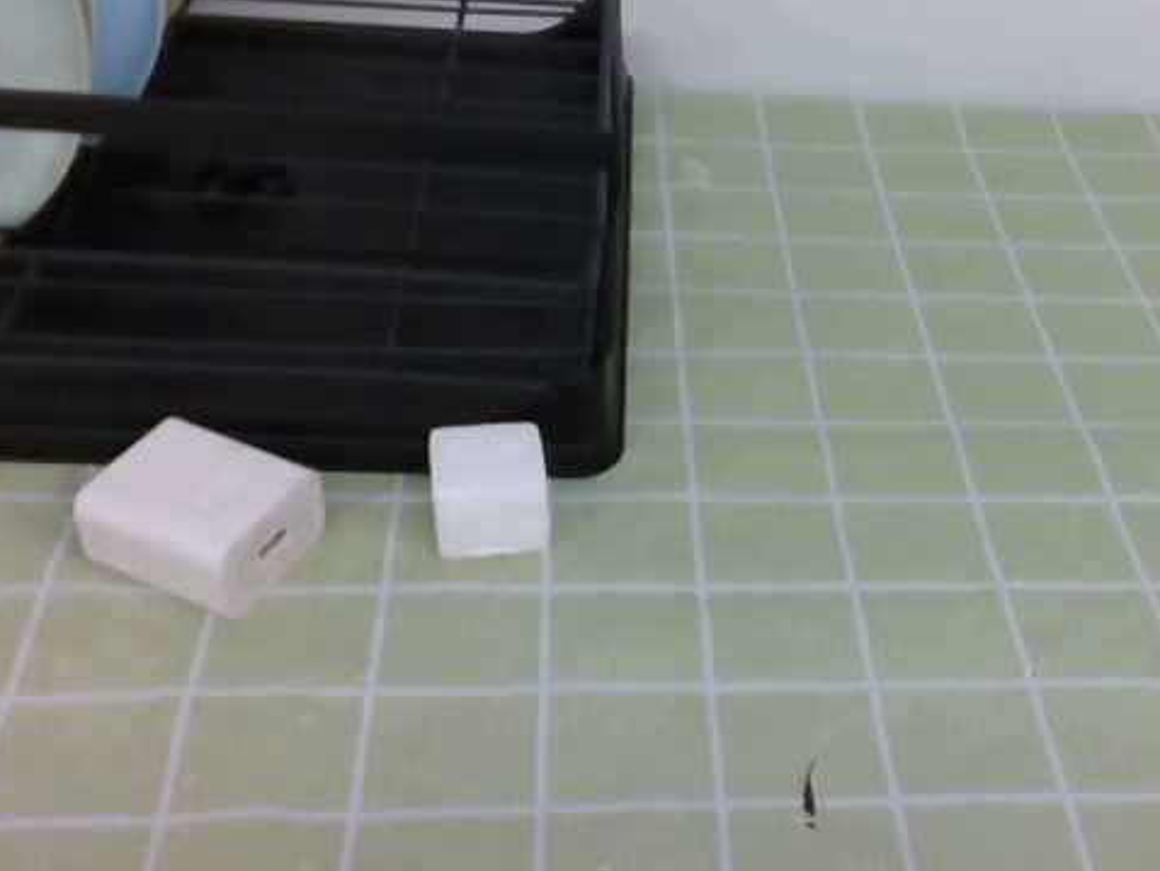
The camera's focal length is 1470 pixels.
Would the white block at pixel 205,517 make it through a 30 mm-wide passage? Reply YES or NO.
NO.
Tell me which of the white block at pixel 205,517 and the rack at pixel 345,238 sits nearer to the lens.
The white block.
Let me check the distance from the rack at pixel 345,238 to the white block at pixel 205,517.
160 mm.
